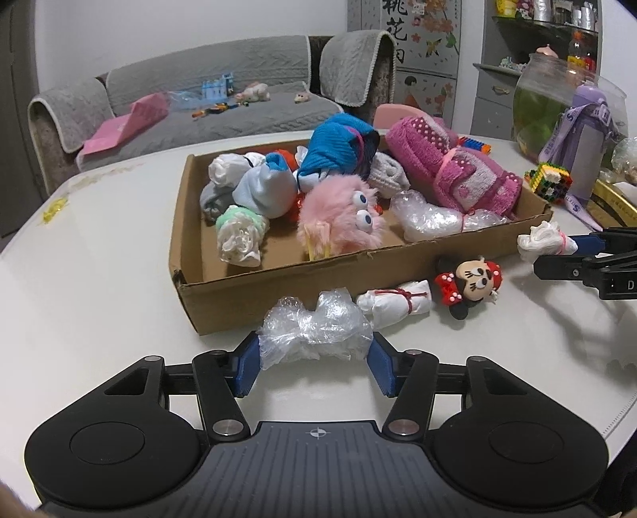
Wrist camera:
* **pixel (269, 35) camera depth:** 51 in
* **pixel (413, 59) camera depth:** 45 in
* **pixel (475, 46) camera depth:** 40 in
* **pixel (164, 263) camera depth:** 9 in
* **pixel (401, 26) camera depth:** 40 in
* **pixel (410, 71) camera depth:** 46 in
